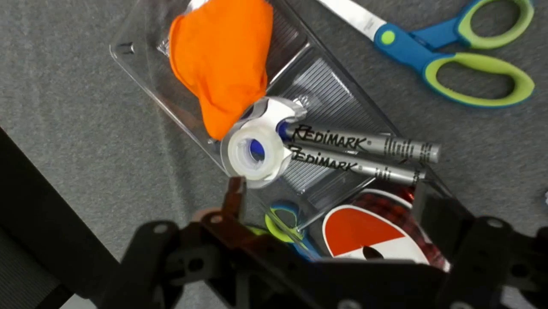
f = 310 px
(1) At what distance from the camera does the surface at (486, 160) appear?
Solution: 0.278 meters.
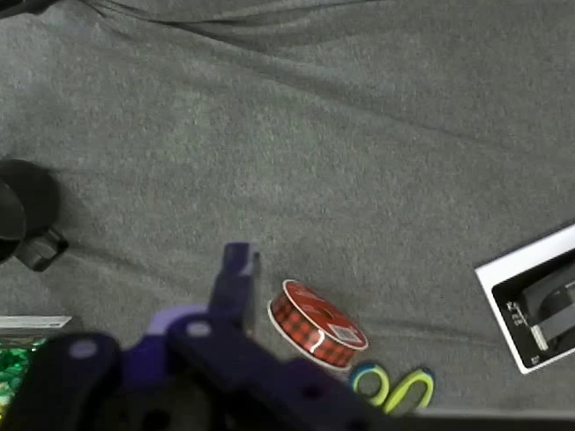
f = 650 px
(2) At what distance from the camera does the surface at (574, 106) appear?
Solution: 0.623 meters.
